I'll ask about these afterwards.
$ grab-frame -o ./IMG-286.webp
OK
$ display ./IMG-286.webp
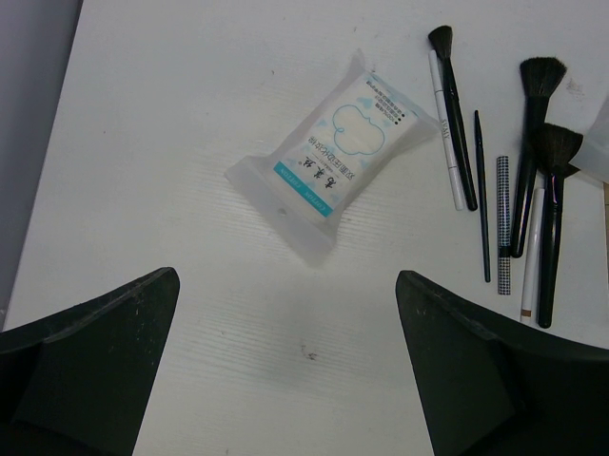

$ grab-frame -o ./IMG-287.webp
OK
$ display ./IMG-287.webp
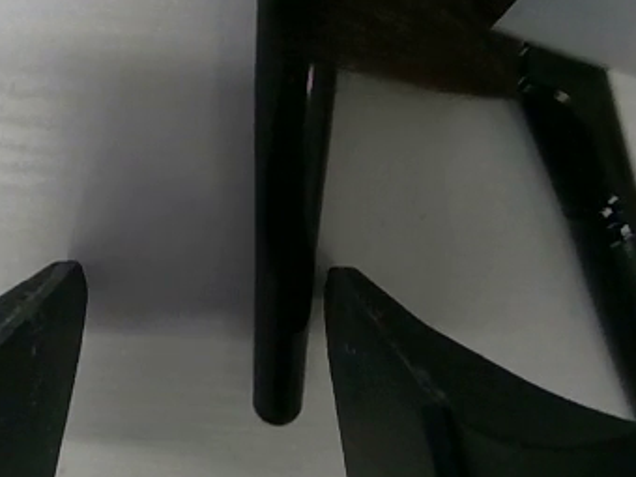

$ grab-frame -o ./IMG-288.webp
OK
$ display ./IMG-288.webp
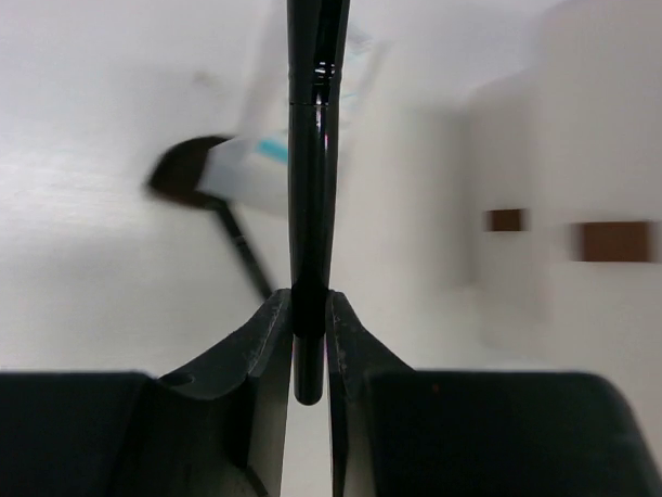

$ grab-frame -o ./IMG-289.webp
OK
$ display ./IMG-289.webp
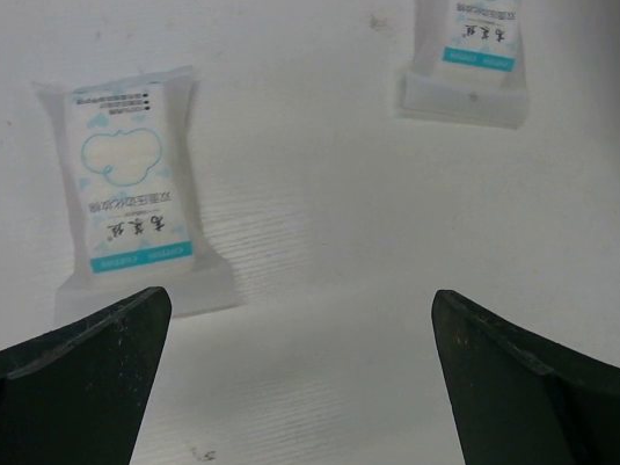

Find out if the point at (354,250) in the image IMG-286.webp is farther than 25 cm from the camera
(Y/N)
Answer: Y.
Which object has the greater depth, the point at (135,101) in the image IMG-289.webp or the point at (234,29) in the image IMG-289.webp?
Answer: The point at (234,29) in the image IMG-289.webp.
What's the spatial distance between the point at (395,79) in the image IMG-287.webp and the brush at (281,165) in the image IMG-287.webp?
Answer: Around 2.5 cm.
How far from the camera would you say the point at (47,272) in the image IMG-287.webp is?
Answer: Around 13.4 cm.
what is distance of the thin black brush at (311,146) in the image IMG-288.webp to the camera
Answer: Around 11.5 cm.
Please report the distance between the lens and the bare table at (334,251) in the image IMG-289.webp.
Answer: Around 34.1 cm.
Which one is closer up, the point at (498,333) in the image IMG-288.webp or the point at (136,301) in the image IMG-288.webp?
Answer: The point at (136,301) in the image IMG-288.webp.
